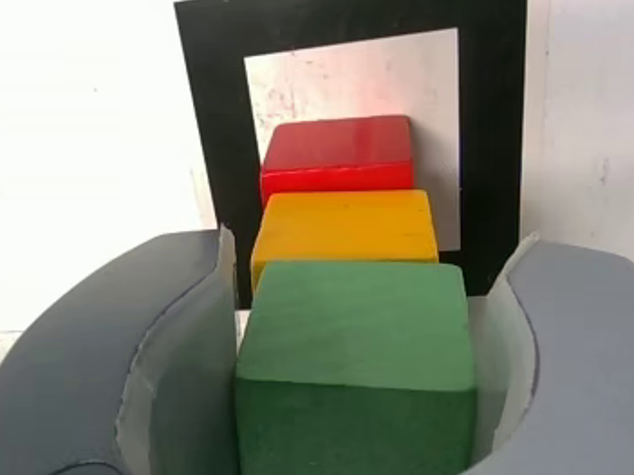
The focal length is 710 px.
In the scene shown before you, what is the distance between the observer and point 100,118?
0.225 m

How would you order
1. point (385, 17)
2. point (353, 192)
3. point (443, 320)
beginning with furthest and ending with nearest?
1. point (385, 17)
2. point (353, 192)
3. point (443, 320)

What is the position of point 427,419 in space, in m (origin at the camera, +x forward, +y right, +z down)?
(0.111, 0.017, 0.029)

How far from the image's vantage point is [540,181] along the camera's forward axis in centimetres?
22.7

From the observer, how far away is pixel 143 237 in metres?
0.244

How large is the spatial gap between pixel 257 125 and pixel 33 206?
0.282ft

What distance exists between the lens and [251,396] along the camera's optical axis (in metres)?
0.113

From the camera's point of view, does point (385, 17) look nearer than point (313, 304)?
No

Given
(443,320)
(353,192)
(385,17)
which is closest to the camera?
(443,320)

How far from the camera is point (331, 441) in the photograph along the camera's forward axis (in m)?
0.114

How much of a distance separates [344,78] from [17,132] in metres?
0.109

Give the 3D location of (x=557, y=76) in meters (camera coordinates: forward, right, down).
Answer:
(0.213, 0.067, -0.045)

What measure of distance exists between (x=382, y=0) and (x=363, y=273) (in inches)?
3.94

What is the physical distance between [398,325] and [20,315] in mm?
190

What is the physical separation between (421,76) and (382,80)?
1.1 centimetres

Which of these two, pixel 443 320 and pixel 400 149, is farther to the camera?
pixel 400 149

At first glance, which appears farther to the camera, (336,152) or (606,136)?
(606,136)

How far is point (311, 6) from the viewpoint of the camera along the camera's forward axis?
0.208m

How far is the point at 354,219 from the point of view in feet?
0.567

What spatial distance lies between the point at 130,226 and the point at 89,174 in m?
0.023

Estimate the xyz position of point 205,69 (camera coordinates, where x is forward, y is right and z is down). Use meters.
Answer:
(0.217, -0.034, -0.051)

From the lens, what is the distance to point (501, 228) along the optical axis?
0.770ft

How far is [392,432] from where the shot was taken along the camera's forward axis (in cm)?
11.2
